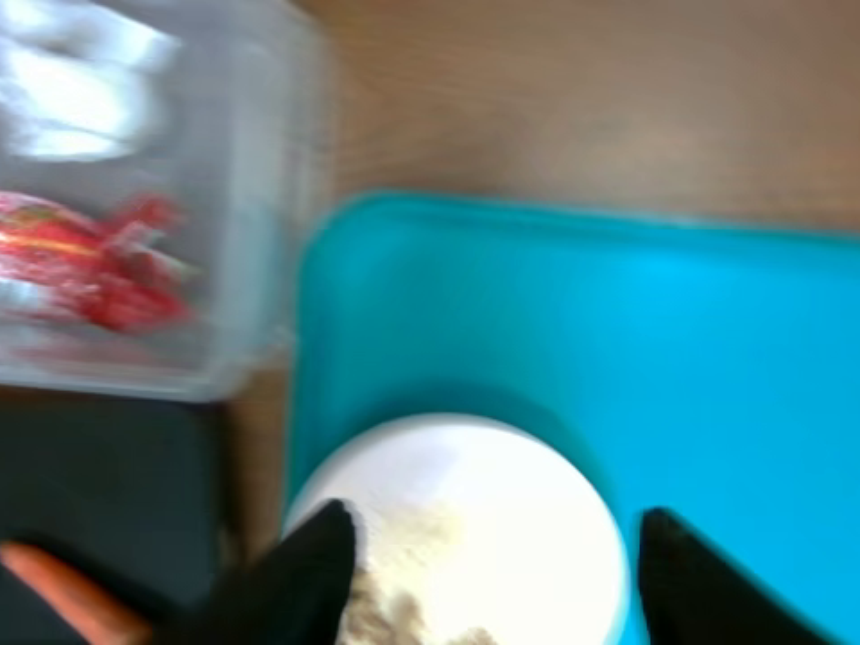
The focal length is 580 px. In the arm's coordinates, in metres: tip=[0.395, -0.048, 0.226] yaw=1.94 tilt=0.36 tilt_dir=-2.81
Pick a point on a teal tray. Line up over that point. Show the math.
Teal tray: pixel (789, 384)
Going straight down, the gripper lands at: (489, 345)
Gap right in the image ≈ 0.170 m
Gap up in the image ≈ -0.021 m
Image right, in the arm's axes = (cos(yaw), sin(yaw)) = (cos(1.94), sin(1.94)) = (-0.361, 0.933)
Image up, in the arm's axes = (-sin(yaw), cos(yaw)) = (-0.933, -0.361)
Move = gap right × image right + gap up × image up = 0.170 × (-0.361, 0.933) + (-0.021) × (-0.933, -0.361) = (-0.042, 0.166) m
New position = tip + move = (0.395, -0.048) + (-0.042, 0.166) = (0.353, 0.118) m
Length of the move = √((-0.042)² + 0.166²) = 0.171 m
Lined up to begin with (within 0.02 m)? 0.171 ≥ 0.02, so no
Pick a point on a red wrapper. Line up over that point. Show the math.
Red wrapper: pixel (49, 266)
Going straight down, the gripper lands at: (489, 345)
Gap right in the image ≈ -0.229 m
Gap up in the image ≈ 0.042 m
Image right, in the arm's axes = (cos(yaw), sin(yaw)) = (cos(1.94), sin(1.94)) = (-0.361, 0.933)
Image up, in the arm's axes = (-sin(yaw), cos(yaw)) = (-0.933, -0.361)
Move = gap right × image right + gap up × image up = -0.229 × (-0.361, 0.933) + 0.042 × (-0.933, -0.361) = (0.043, -0.229) m
New position = tip + move = (0.395, -0.048) + (0.043, -0.229) = (0.438, -0.277) m
Length of the move = √(0.043² + (-0.229)²) = 0.233 m
Lined up to begin with (within 0.02 m)? 0.233 ≥ 0.02, so no
